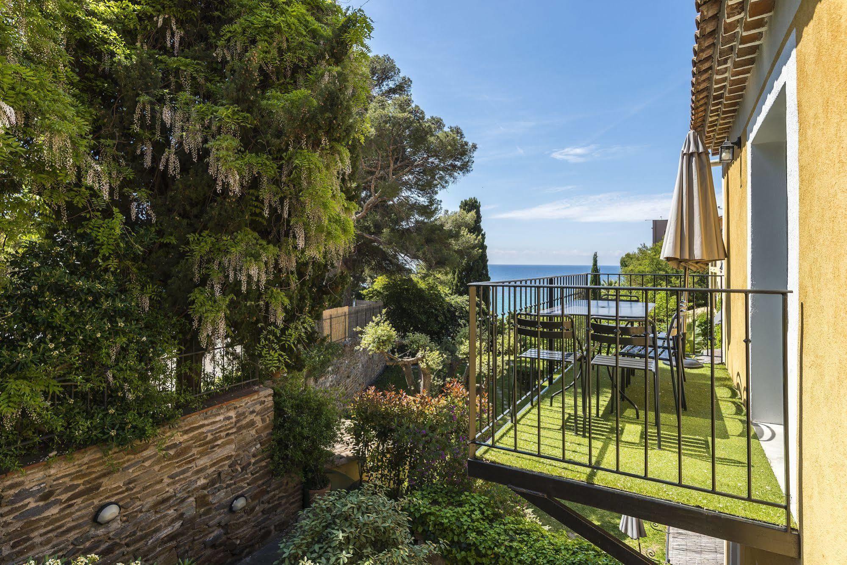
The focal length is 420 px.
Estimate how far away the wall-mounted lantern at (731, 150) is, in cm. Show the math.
Opposite edges: (726, 137), (726, 163)
Actual size ≈ 26.5 cm
Size in pixels = 163 - 137 = 26 px
Distance = focal length * actual size / size in pixels = 420 * 26.5 / 26 = 428.1 cm
